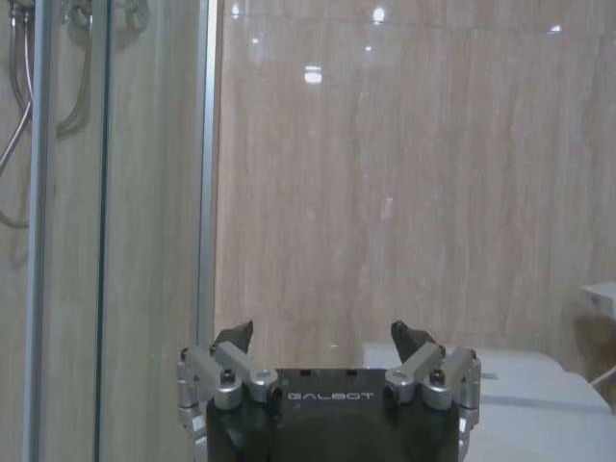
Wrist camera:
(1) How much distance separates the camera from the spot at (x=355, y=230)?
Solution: 78.0 cm
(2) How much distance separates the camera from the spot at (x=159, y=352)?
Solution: 63.8 cm
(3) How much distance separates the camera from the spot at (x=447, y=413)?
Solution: 13.1 cm
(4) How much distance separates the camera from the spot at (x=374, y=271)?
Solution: 77.8 cm
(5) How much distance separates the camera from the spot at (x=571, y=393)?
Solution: 51.0 cm
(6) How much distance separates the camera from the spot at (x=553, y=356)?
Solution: 75.6 cm
